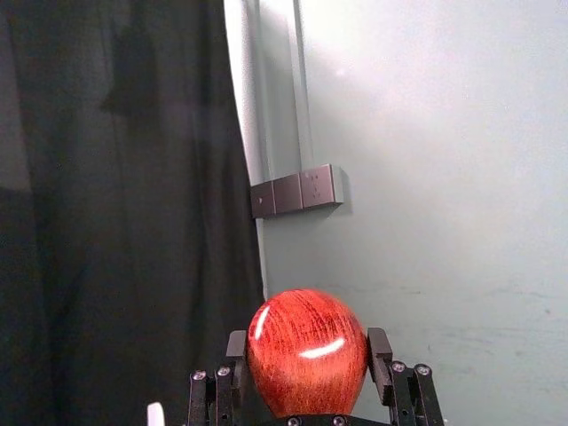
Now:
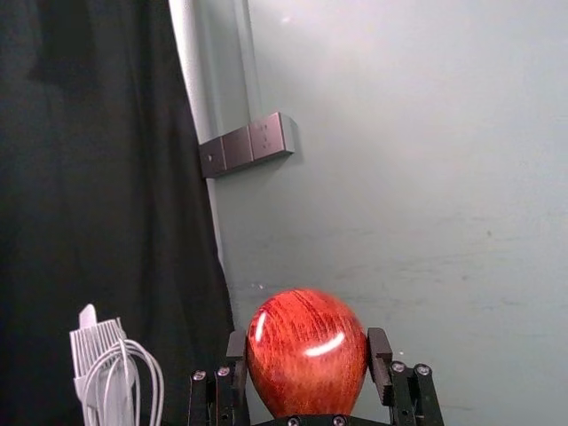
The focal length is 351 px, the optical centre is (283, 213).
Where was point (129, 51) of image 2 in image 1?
[190, 98]
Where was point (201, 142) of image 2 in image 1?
[252, 184]
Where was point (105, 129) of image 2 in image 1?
[165, 173]
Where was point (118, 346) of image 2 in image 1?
out of view
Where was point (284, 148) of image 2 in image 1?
[334, 200]
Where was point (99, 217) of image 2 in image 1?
[157, 257]
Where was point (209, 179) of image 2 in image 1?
[258, 219]
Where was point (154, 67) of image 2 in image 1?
[212, 112]
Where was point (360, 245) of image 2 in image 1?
[407, 304]
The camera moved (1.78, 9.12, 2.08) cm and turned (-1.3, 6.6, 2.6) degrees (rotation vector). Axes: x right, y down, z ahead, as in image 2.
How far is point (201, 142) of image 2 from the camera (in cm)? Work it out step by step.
In image 1: (252, 184)
Lens distortion: small
With the camera's turn undone = (252, 184) rotated by (1.3, -6.6, -2.6) degrees = (209, 178)
Shift in y = 178 - 142 = 36 px
Pixels from centre = 178 - 213 = -35 px
Depth = (focal length * move down - pixels from centre * move ahead) / shift = (351 * 9.12 - (-35) * 2.08) / 36 = (3201.12 - (-72.8)) / 36 = 3273.92 / 36 = 90.9 cm
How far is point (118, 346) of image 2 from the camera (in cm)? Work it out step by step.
In image 1: out of view, so can't triangulate
Depth ~ 21.3 cm
